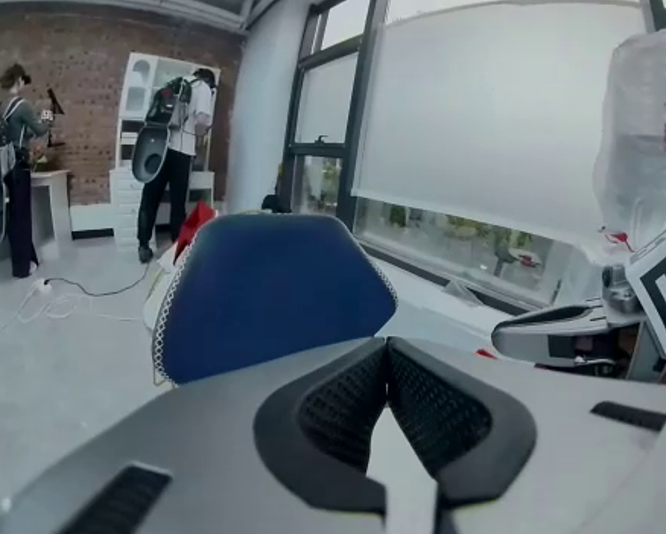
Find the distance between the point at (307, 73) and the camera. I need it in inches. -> 71.3 in
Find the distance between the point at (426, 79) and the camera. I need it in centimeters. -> 102.3 cm
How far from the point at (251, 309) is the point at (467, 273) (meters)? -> 1.237 m
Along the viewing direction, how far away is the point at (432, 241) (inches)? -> 53.0 in
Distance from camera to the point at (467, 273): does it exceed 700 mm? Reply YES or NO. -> YES
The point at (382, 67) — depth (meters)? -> 1.222 m
